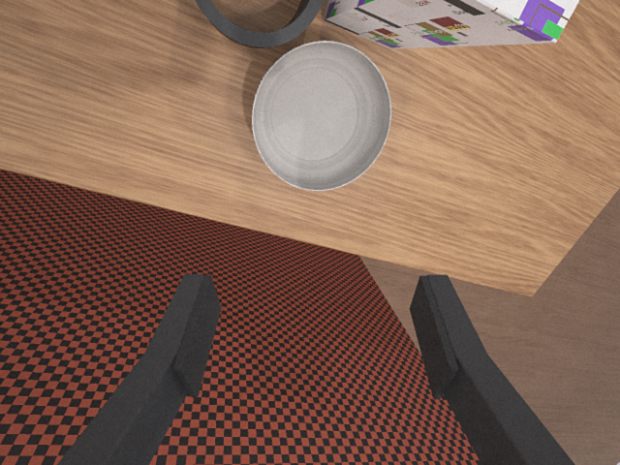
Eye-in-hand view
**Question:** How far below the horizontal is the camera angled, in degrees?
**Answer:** 59 deg

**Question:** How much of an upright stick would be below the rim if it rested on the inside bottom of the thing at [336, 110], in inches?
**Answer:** 1.3 in

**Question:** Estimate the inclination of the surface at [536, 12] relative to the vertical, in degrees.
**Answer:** 90 deg

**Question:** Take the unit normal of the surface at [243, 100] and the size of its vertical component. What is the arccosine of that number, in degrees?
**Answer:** 0 deg

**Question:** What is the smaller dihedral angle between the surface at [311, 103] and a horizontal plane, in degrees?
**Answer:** 0 deg

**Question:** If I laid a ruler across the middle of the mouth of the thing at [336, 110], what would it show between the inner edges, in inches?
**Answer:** 4.5 in

